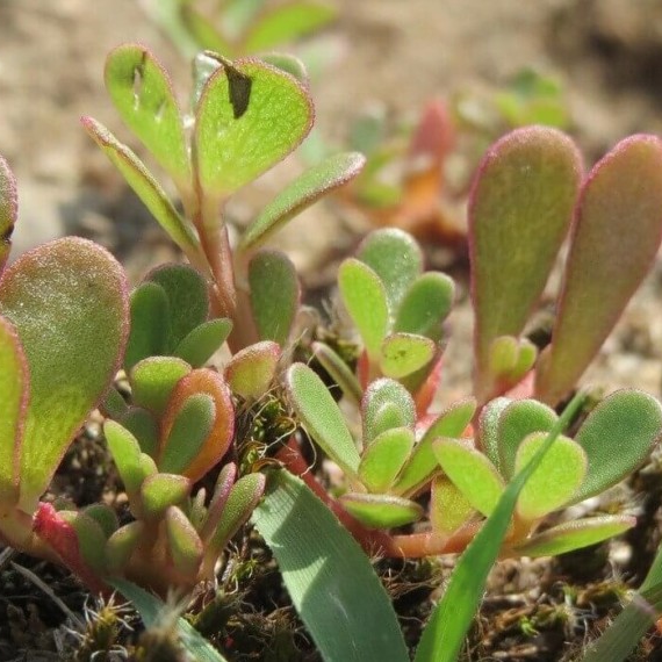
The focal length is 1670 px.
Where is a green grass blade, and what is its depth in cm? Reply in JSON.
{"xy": [479, 563], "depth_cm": 12.8}
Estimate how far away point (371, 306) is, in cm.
15.1
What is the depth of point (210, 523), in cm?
13.5
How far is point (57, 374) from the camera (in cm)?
13.2
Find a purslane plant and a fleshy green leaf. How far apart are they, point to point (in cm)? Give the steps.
Purslane plant: at (222, 167), depth ≈ 14.6 cm
Fleshy green leaf: at (516, 231), depth ≈ 15.8 cm
Difference in the image plane ≈ 2.8 cm
Depth difference = 15.8 − 14.6 = 1.2 cm
Straight-line distance = √(difference in the image plane² + depth difference²) = √(2.8² + 1.2²) = 3.0 cm
